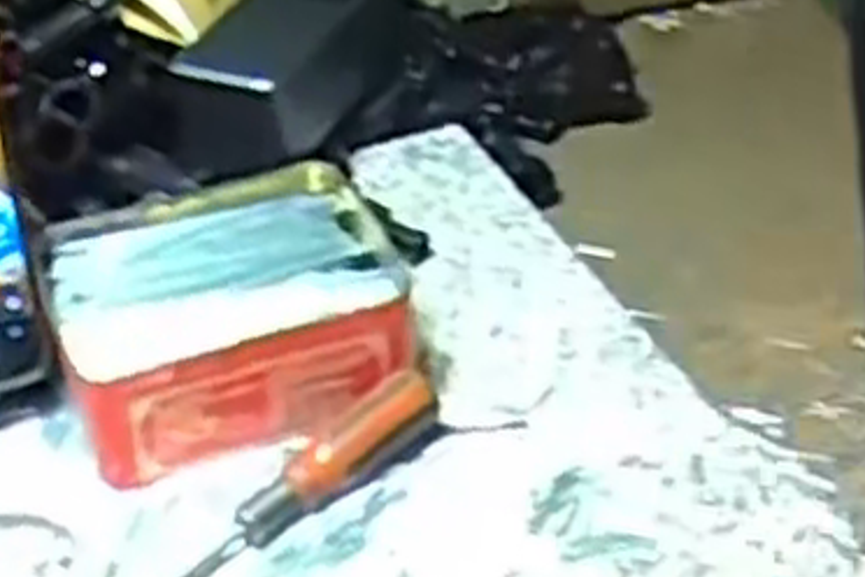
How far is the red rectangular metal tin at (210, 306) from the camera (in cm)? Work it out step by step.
Edge pixels: (61, 364), (410, 270)
Real size ≈ 13.1 cm
Size in the image = sqrt((410 - 61)^2 + (364 - 270)^2) = 361 px
Focal length ≈ 1600 px
Depth = focal length * real size / size in the image = 1600 * 13.1 / 361 = 58.1 cm
